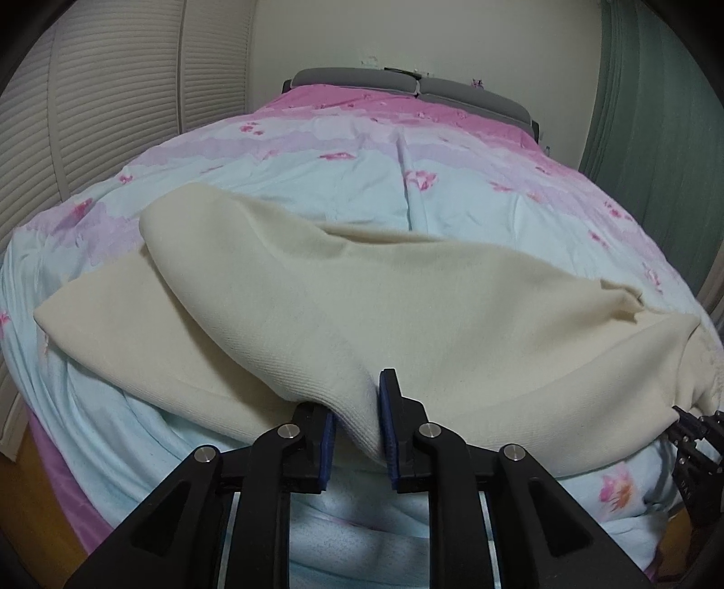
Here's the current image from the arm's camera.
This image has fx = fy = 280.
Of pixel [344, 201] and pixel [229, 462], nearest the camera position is pixel [229, 462].
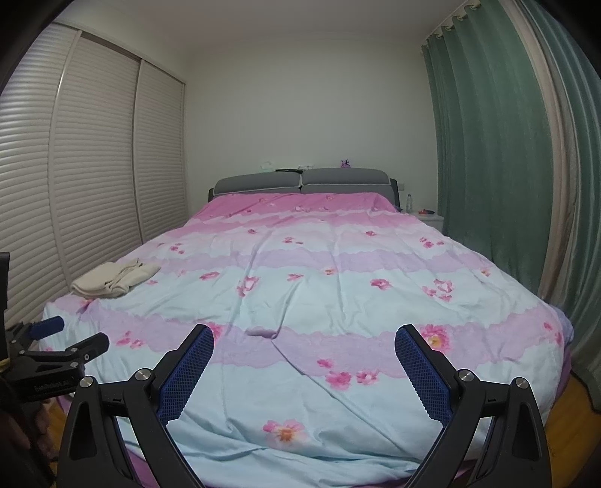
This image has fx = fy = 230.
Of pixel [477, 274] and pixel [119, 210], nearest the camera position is pixel [477, 274].
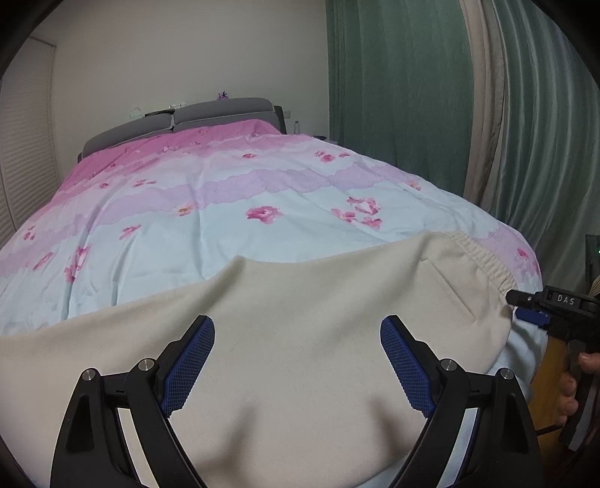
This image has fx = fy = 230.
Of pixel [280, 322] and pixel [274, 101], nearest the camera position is pixel [280, 322].
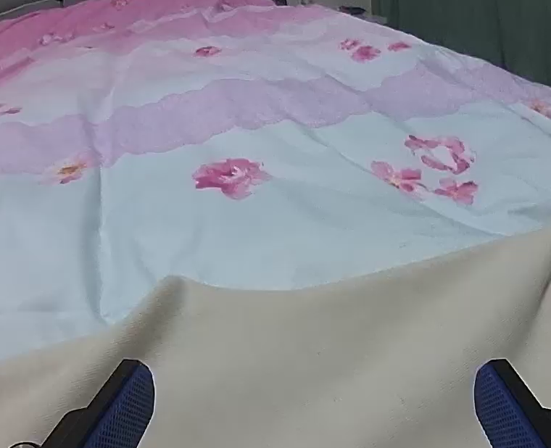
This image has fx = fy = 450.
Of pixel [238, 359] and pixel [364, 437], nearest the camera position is pixel [364, 437].
